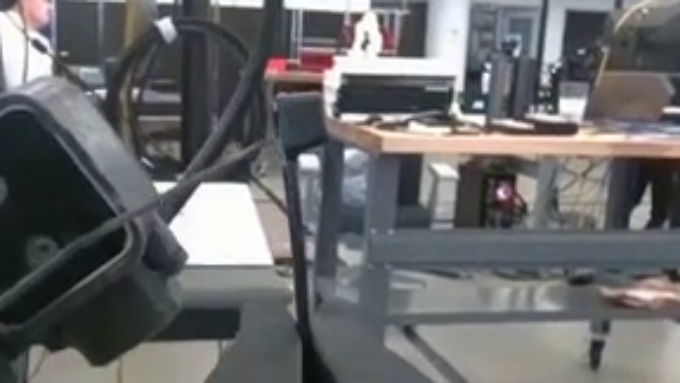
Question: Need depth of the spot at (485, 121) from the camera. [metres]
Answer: 2.38 metres.

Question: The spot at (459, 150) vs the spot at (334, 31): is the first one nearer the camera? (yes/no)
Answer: Yes.

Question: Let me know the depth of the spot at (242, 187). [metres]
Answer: 1.07 metres.

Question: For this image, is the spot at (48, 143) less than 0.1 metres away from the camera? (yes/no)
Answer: No.

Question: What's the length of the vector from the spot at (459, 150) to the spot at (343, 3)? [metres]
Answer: 3.36 metres.

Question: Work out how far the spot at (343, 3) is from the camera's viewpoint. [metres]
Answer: 5.27 metres.

